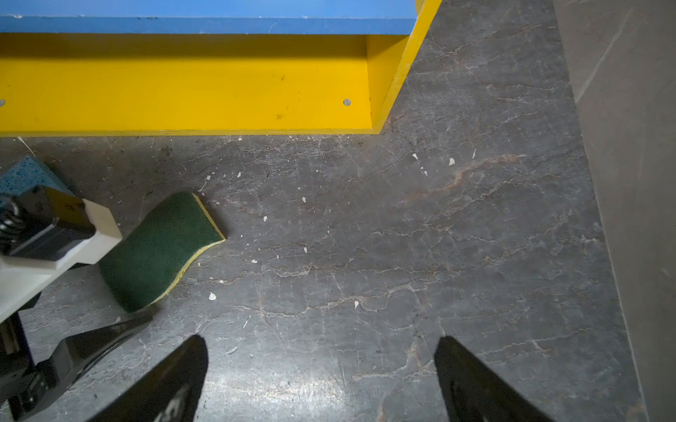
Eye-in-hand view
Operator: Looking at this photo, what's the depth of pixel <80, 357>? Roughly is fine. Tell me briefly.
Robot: I'd say 17 cm.
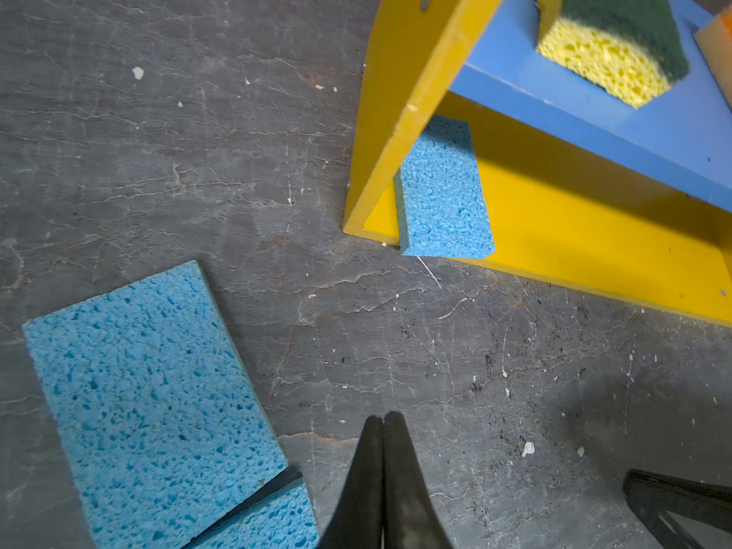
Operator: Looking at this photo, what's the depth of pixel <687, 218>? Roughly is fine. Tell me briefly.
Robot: I'd say 37 cm.
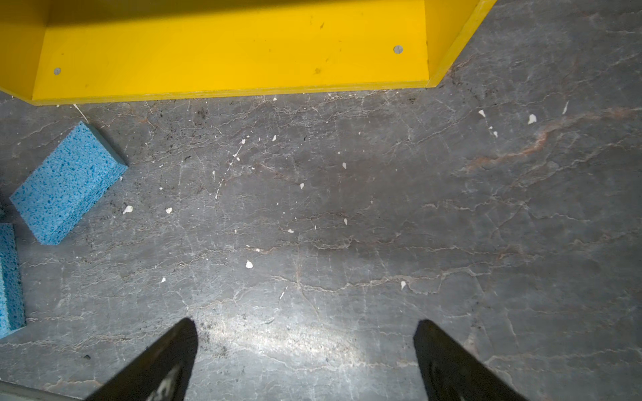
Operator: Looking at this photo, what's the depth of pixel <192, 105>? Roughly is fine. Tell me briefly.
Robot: I'd say 27 cm.
